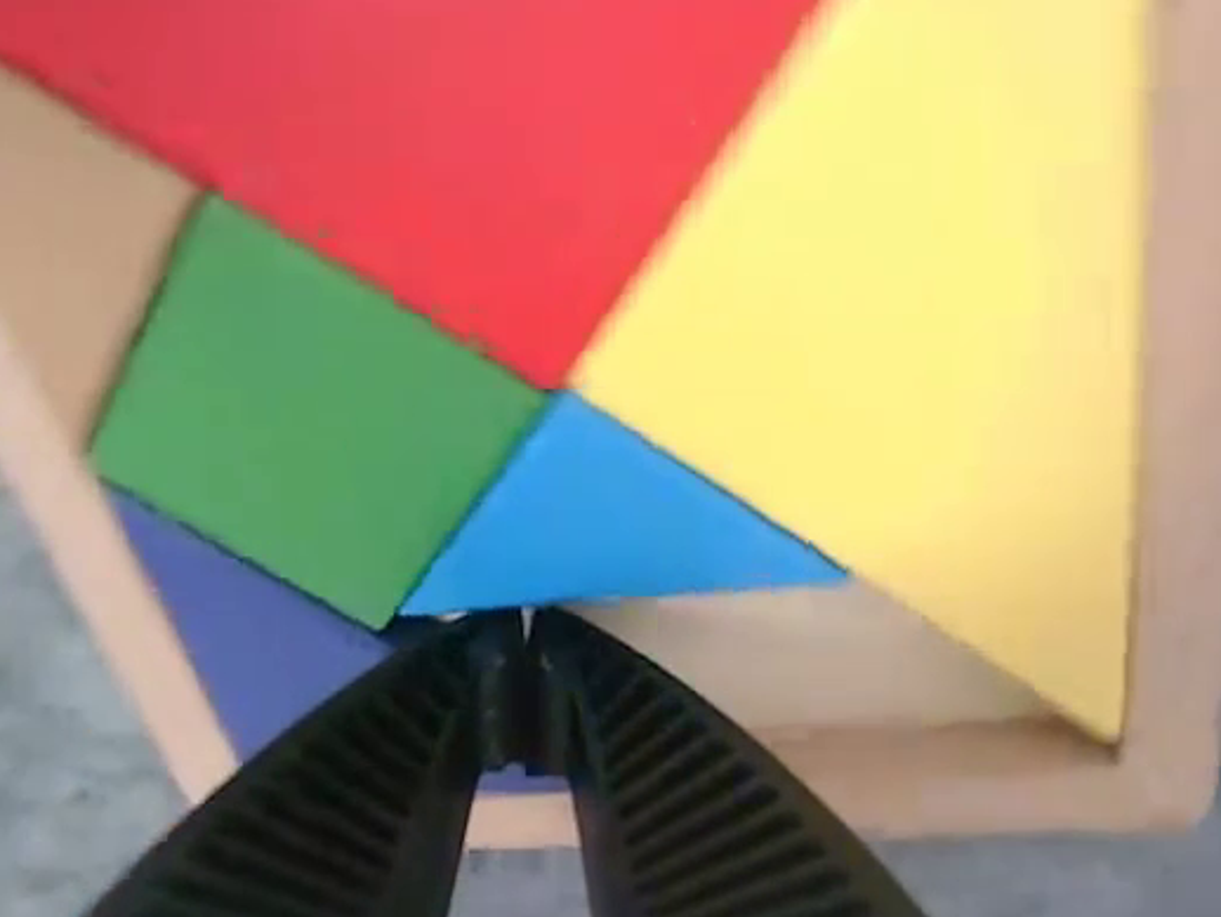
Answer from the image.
At what distance from the camera does the green square appear (centimeters)?
Answer:
12.1 cm.
The green square at pixel (x=291, y=416) from the red triangle at pixel (x=474, y=97), distance (centimeters)?
Answer:
4.2 cm.
How far is the red triangle at pixel (x=474, y=97) from where the picture was taken (centimeters)?
Answer:
10.2 cm.
